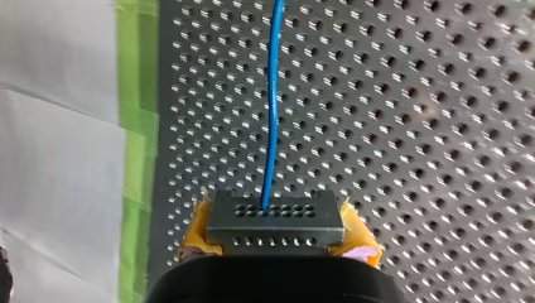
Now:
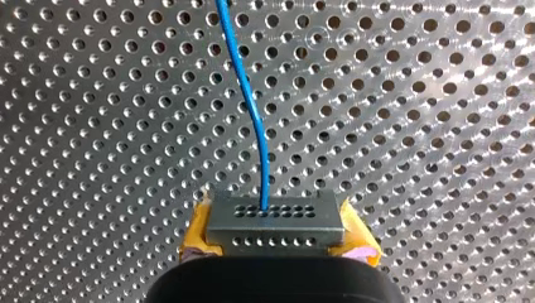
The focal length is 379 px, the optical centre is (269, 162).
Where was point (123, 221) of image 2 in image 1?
out of view
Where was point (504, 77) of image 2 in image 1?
out of view
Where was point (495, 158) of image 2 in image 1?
out of view
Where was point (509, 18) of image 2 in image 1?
out of view
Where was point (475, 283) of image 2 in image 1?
out of view
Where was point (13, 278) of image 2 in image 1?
out of view
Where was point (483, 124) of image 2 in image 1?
out of view
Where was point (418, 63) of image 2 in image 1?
out of view
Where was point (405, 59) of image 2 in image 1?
out of view
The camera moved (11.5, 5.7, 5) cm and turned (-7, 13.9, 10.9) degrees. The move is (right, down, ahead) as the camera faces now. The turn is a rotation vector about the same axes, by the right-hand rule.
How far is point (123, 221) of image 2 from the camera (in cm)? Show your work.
Same point in image 1: out of view, so can't triangulate
Estimated depth ≈ 34.3 cm
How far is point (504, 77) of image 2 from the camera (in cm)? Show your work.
Same point in image 1: out of view, so can't triangulate
Estimated depth ≈ 25.0 cm
